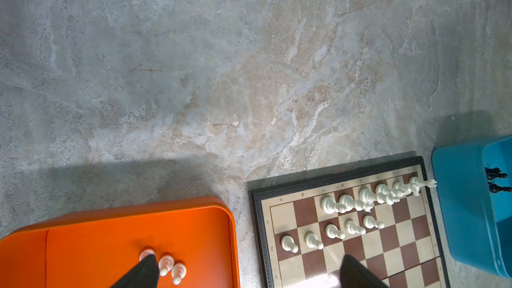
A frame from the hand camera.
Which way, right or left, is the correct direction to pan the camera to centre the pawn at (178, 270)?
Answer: Left
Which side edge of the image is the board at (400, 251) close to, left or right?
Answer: Right
